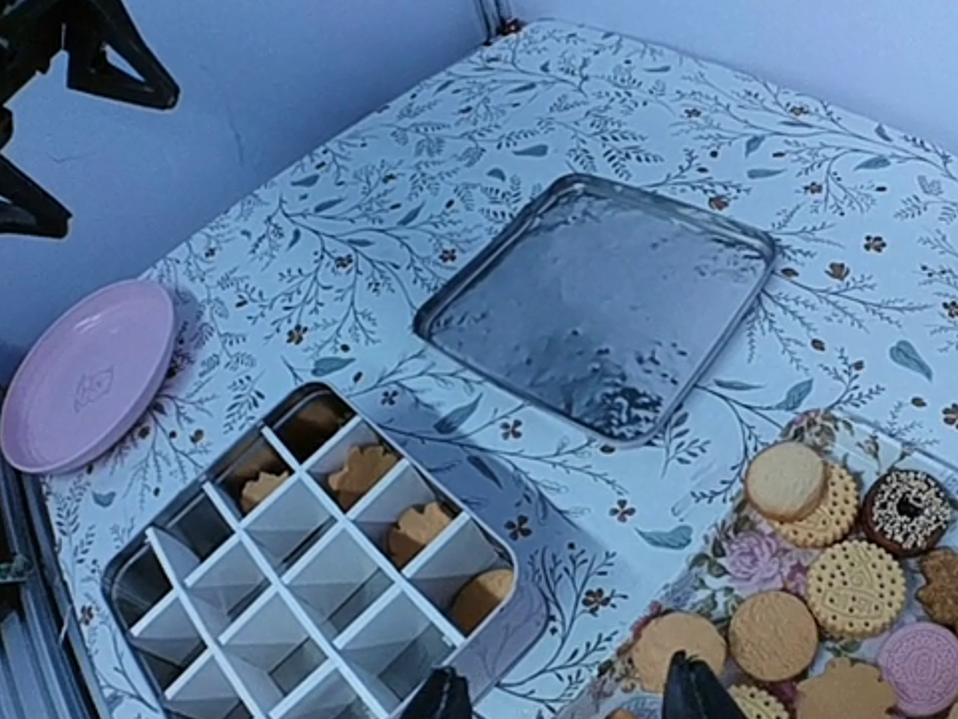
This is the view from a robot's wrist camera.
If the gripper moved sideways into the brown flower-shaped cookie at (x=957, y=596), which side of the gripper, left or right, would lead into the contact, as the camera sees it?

right

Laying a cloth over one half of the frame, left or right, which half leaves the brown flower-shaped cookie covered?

right

